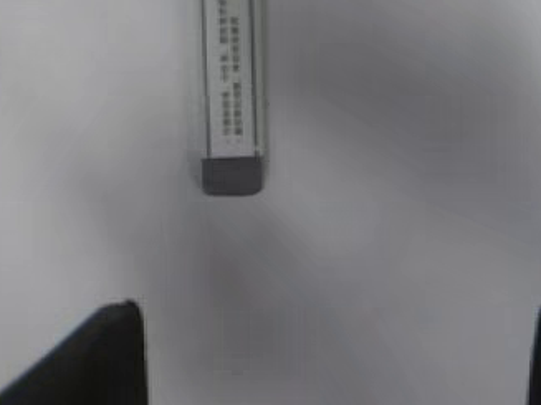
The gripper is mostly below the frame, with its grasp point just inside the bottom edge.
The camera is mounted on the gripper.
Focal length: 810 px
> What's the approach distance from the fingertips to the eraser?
Looking down the gripper's axis, the fingertips are behind the eraser by 9.3 cm.
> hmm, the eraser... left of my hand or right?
Compared with the jaws, the eraser is off to the left.
